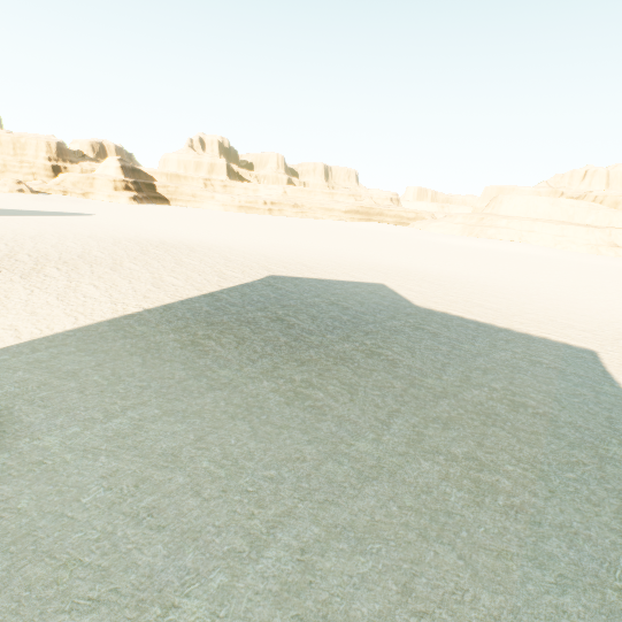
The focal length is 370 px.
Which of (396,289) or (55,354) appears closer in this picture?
(55,354)

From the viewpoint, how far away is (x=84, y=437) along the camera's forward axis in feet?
19.7

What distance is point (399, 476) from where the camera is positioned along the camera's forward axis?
20.4 feet

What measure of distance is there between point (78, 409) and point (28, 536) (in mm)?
2692

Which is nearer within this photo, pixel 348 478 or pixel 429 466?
pixel 348 478

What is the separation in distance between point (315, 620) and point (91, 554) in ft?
8.48

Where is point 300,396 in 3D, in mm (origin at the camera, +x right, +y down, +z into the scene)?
(-250, 1854, 8218)

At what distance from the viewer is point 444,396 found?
358 inches

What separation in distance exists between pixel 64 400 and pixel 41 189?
255ft

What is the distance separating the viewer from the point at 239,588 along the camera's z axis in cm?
415

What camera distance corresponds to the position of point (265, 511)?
16.9 ft

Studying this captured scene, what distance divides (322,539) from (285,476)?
115 centimetres

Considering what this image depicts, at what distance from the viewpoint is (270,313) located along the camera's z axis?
45.0 feet

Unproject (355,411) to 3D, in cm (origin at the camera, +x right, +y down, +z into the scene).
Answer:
(92, 208, 793)

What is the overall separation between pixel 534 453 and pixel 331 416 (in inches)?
150

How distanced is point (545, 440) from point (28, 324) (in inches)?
513

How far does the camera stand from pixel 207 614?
385 cm

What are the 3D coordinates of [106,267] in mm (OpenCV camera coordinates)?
(-10237, -2193, 17706)

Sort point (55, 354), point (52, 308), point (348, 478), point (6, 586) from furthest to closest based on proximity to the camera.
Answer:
point (52, 308) > point (55, 354) > point (348, 478) > point (6, 586)

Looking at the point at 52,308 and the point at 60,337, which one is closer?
the point at 60,337

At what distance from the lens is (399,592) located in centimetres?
439

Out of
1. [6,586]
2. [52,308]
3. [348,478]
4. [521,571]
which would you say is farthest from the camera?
[52,308]

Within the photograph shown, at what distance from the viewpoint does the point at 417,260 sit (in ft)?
113
